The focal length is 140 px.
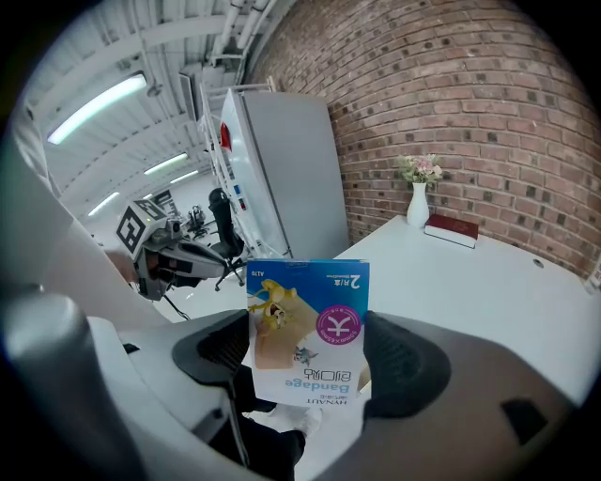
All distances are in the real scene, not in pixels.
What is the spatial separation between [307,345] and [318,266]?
0.179 ft

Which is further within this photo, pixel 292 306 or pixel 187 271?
pixel 187 271

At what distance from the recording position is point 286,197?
2.493ft

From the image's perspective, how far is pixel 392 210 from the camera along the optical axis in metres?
0.798

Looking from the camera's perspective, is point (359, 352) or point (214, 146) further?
point (214, 146)

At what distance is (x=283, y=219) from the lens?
78.1cm

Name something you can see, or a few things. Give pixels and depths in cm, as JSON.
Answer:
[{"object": "small blue-and-white bandage box", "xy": [309, 329], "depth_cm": 8.4}]

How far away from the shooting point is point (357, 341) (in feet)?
0.258

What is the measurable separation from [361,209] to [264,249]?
872 mm

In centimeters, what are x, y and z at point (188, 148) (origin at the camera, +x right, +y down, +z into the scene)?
(-373.6, -292.9, 341.4)

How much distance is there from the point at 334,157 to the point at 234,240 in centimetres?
155.9

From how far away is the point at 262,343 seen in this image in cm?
8.3

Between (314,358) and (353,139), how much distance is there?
41.75 inches

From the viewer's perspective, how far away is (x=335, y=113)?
77.4 centimetres

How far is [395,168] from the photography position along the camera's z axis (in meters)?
0.664

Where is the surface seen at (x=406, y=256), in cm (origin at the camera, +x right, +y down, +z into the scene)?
(39.3, 6.6, 47.0)

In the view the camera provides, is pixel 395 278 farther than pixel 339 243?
No

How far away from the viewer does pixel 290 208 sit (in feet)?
2.589
